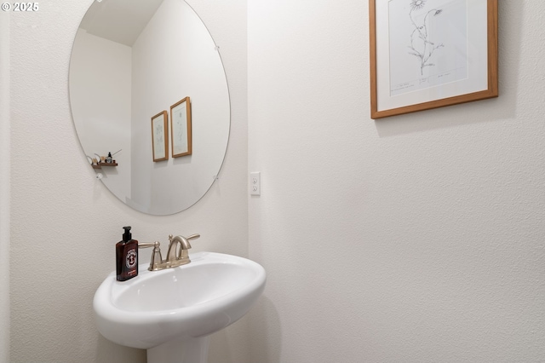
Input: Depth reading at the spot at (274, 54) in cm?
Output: 126.7cm
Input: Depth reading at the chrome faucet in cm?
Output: 107.2cm
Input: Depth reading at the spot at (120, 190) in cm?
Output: 104.6cm
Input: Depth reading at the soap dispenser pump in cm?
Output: 95.9cm
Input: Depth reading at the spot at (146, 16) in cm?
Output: 113.0cm
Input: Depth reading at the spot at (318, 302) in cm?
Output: 110.5cm
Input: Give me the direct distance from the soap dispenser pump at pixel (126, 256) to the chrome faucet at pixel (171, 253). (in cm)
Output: 15.4cm
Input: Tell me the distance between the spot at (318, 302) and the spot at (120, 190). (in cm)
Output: 78.2cm
